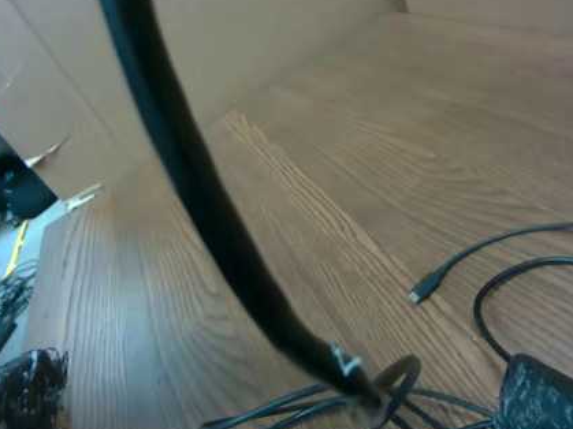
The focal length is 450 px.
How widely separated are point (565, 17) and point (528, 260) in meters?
0.385

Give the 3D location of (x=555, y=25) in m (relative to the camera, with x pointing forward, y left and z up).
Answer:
(0.572, -0.352, 0.248)

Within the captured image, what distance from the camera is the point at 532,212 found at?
380mm

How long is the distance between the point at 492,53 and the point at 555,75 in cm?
11.8

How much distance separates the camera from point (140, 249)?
61.9cm

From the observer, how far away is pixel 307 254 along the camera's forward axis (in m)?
0.465

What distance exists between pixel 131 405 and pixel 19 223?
364.0 cm

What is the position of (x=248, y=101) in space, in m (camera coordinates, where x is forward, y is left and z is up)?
(0.864, 0.074, 0.220)

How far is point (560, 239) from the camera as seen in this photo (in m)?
0.350

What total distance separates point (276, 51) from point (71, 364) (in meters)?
0.640

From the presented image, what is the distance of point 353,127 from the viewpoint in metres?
0.619

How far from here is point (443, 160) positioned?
0.483 meters

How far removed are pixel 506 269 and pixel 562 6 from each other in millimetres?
404

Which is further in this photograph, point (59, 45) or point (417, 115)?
point (59, 45)

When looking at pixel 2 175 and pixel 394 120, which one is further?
pixel 2 175

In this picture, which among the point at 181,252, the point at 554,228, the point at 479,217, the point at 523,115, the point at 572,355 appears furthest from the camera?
the point at 181,252

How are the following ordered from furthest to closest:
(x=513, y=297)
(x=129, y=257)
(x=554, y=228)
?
(x=129, y=257), (x=554, y=228), (x=513, y=297)

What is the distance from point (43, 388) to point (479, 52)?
2.246 ft

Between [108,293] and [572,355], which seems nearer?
[572,355]

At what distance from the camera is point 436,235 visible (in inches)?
16.06

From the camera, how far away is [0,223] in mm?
3617

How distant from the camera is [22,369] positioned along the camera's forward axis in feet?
0.266

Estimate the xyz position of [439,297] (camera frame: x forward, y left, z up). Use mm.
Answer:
(359, -124, -67)
